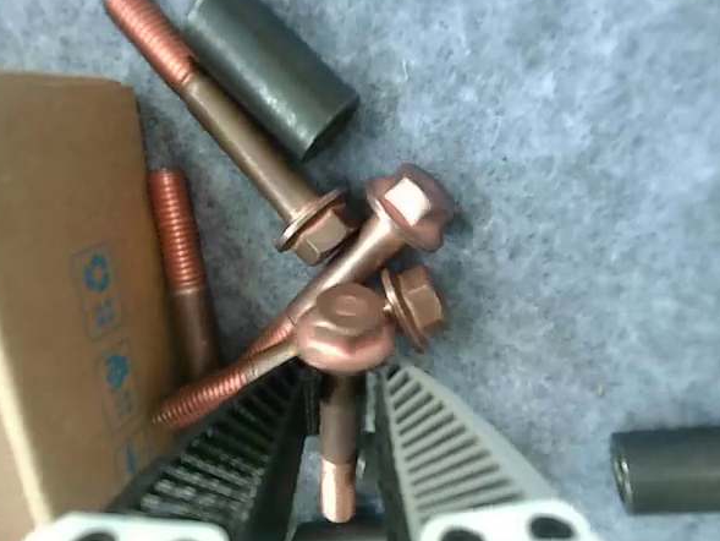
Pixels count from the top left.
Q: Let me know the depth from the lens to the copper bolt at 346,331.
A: About 10.3 centimeters from the camera.
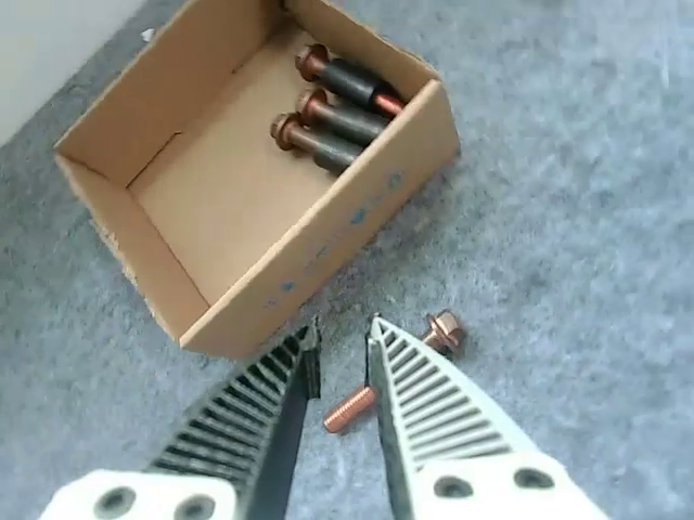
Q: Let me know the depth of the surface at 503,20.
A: About 25.0 centimeters from the camera.
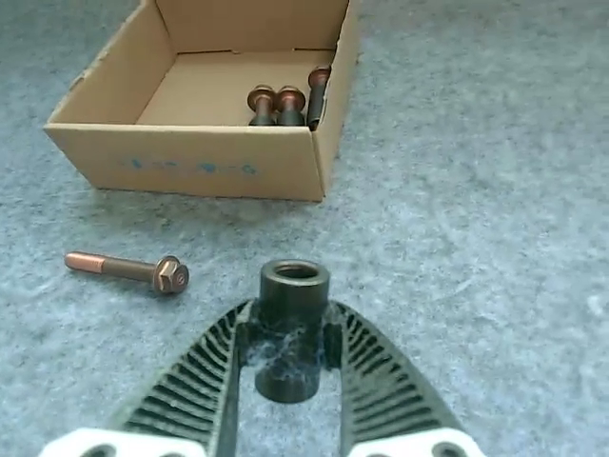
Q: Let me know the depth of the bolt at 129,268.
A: About 22.4 centimeters from the camera.
